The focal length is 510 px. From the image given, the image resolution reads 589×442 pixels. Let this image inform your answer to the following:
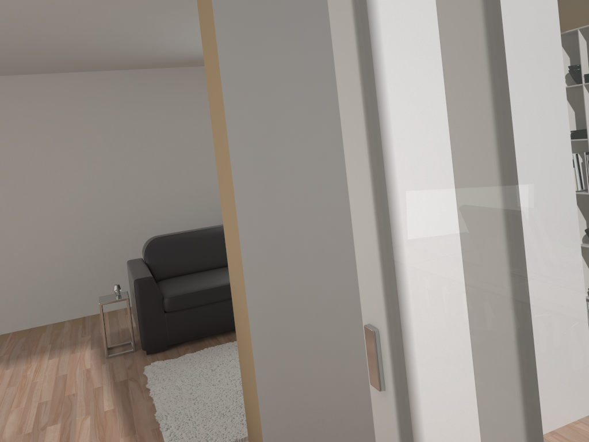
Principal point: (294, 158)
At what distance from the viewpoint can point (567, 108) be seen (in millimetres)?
712

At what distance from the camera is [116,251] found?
5588 mm

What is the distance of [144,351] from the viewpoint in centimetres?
428

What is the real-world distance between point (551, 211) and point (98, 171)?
17.7 feet

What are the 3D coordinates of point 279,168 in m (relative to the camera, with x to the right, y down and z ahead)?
(-0.06, 0.04, 2.06)

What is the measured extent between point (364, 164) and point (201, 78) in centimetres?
500

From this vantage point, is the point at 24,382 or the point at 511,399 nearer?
the point at 511,399

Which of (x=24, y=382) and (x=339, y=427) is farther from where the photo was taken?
(x=24, y=382)

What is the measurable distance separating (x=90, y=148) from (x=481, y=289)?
5.26 m

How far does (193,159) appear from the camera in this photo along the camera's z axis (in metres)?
5.91

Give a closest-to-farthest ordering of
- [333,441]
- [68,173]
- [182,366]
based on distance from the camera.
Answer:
1. [333,441]
2. [182,366]
3. [68,173]

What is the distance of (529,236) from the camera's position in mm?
803

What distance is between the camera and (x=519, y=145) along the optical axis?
2.63ft

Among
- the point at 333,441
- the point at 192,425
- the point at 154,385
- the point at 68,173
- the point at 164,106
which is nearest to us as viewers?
the point at 333,441

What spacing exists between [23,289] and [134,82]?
247 cm

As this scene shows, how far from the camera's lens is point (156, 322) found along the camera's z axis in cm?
417

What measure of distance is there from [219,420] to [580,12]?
9.85 feet

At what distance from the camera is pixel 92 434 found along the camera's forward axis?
10.00ft

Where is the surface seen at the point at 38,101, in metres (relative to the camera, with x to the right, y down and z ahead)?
(-2.69, -0.60, 5.32)

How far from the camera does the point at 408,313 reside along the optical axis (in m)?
1.16

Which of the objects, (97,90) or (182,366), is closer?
(182,366)

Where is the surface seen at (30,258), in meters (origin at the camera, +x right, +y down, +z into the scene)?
(-2.75, 1.04, 5.27)

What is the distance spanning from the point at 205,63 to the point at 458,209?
1506 millimetres
